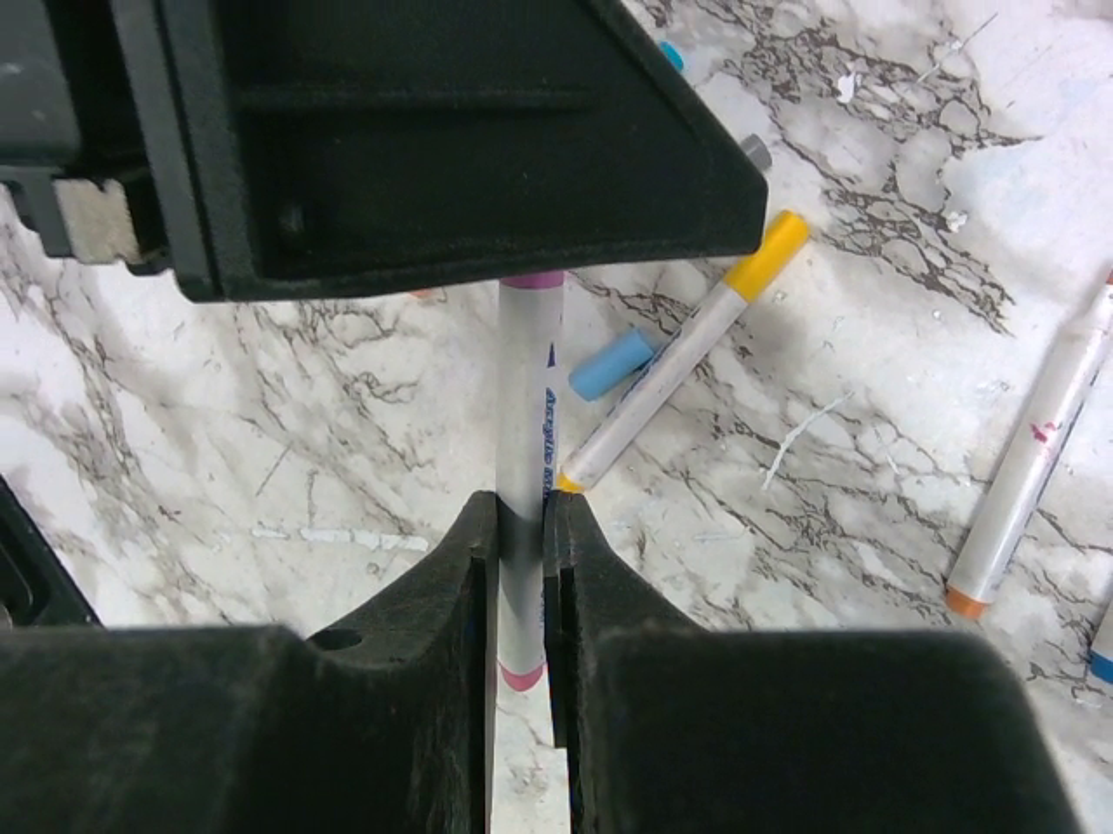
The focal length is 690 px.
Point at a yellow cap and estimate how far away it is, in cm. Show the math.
Location: (786, 233)
Edges: (737, 291), (801, 218)
Size in pixels = √((801 − 737)² + (291 − 218)²) = 97 px
Actual size ≈ 3.1 cm
Depth = focal length × actual size / size in pixels = 690 × 3.1 / 97 = 22.1 cm
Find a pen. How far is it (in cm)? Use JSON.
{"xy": [1065, 386], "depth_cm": 19.5}
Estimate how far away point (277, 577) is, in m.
0.30
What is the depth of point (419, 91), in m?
0.09
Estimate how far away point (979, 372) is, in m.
0.21
